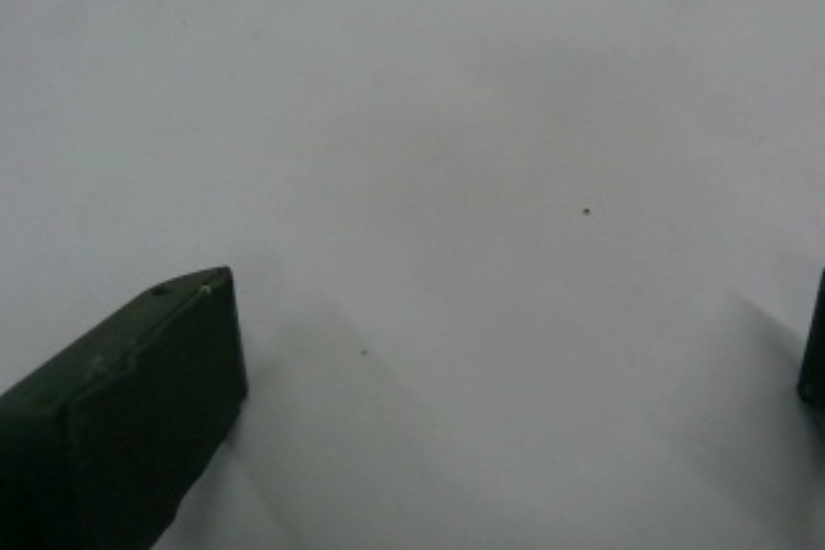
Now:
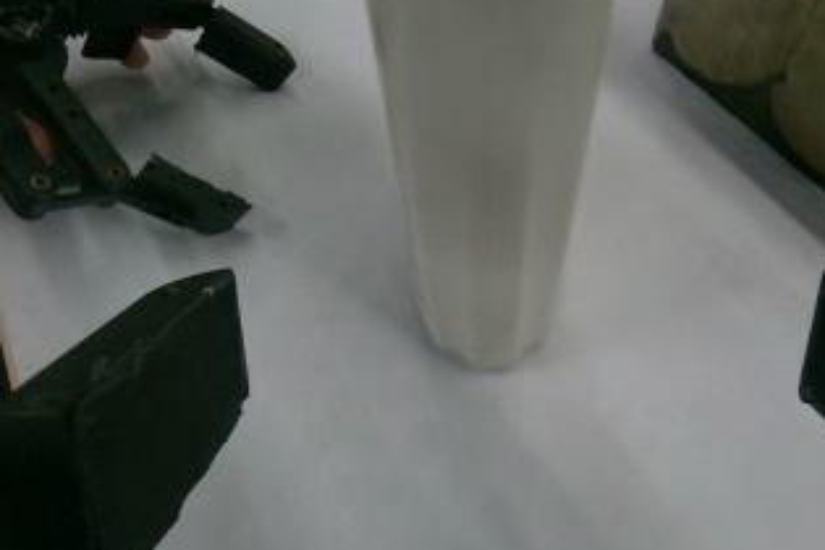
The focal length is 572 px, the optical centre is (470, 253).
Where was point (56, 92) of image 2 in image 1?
moved
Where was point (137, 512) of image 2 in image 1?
on the gripper
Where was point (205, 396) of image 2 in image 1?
on the gripper
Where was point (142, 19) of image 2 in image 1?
out of view
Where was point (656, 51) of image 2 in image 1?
out of view
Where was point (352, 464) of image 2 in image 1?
out of view
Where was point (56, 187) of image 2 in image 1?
moved
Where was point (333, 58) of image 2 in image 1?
out of view
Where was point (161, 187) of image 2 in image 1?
out of view
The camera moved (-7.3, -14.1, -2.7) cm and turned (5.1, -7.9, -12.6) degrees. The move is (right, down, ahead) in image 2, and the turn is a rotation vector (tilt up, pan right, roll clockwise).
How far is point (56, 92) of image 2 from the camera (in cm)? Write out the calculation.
Match in image 1: it moved, so can't triangulate
Estimated depth ≈ 18.9 cm
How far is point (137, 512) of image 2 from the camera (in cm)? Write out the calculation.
Match in image 1: it moves with the camera, so can't triangulate
Estimated depth ≈ 6.2 cm
